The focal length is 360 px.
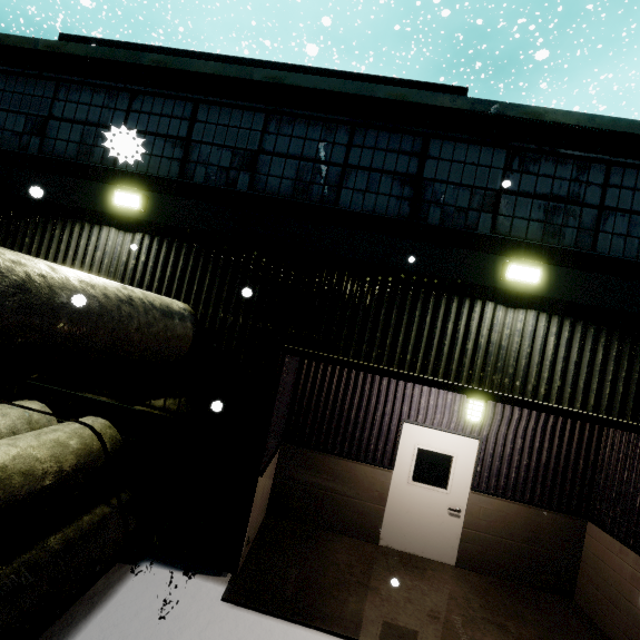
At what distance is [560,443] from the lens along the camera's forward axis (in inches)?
276

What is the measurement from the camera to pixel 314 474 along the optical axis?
23.7 ft

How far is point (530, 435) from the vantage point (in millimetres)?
7060

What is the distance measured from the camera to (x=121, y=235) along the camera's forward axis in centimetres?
577

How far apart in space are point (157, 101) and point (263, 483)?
6.79 meters

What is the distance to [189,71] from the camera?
5842mm

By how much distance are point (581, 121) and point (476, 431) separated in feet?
17.7

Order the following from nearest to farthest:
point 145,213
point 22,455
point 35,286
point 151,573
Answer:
point 35,286 → point 22,455 → point 151,573 → point 145,213

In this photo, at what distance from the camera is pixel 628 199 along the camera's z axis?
18.1 feet

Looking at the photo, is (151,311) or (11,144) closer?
(151,311)

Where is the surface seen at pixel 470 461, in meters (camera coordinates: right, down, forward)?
(2.95, 2.79, 7.10)

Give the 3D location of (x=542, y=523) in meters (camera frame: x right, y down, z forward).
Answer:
(4.23, 3.89, 6.91)

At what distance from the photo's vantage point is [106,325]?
328cm

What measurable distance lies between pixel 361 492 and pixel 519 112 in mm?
7066

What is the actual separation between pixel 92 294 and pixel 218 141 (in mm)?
3939

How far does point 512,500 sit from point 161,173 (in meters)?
8.76

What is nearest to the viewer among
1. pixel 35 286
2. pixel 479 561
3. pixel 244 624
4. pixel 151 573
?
pixel 35 286

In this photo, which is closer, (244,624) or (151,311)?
(151,311)

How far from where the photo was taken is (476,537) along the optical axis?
22.8 feet

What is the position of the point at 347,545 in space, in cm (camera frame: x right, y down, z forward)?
(52, 431, 675)

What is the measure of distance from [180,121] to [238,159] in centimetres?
125

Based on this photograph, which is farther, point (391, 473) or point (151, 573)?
point (391, 473)

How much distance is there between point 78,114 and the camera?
20.2 ft
